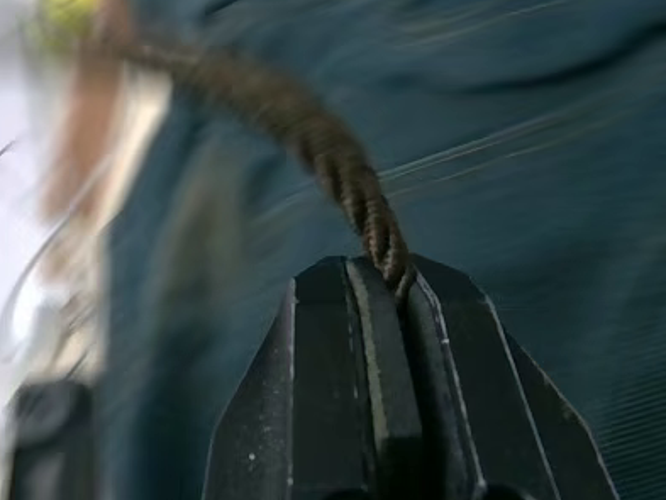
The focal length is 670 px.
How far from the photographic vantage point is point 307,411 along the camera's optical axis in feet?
0.199

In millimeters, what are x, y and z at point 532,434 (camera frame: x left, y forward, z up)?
(-18, 61, -17)

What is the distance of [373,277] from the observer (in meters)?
0.080

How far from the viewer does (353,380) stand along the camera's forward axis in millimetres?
63

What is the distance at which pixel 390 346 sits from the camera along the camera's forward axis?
0.227 ft

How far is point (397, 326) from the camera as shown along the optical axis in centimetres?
7.2

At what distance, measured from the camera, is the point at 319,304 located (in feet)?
0.236

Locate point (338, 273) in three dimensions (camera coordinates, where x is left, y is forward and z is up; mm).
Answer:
(-1, 78, -3)

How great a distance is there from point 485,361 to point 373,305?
14 mm

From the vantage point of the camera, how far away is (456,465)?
0.060 m

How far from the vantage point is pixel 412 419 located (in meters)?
0.063

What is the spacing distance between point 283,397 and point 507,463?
2.1 cm

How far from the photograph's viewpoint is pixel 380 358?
2.66 inches

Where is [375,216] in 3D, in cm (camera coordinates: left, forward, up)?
(-0.6, 9.2, 0.5)
